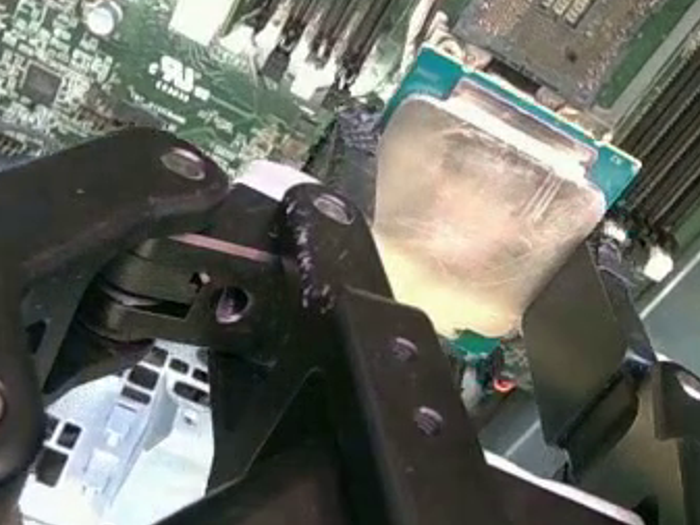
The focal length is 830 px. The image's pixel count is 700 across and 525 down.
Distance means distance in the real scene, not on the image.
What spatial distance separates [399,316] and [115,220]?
0.033m

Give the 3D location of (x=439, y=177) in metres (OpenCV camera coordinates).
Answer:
(0.015, -0.015, 0.141)

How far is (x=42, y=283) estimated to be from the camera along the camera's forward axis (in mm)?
81

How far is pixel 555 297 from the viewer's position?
0.148 m

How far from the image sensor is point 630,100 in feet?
0.848

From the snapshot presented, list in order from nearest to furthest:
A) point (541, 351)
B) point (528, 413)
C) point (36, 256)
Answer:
point (36, 256), point (541, 351), point (528, 413)

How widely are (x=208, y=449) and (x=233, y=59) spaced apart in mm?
122

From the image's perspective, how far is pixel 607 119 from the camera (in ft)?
0.859

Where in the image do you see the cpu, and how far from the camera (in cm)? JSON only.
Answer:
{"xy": [485, 206], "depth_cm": 14.3}

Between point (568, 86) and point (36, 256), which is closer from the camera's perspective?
point (36, 256)

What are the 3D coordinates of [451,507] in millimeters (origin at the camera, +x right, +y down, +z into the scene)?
(9, 21, 69)

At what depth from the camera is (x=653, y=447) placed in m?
0.102

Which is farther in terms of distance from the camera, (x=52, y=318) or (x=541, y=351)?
(x=541, y=351)

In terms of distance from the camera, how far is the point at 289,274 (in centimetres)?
10.5

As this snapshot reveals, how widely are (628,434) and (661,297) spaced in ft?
0.658

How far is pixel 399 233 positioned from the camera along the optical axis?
147 mm

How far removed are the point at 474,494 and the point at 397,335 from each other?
2.2 cm

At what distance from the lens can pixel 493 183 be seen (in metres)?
0.141
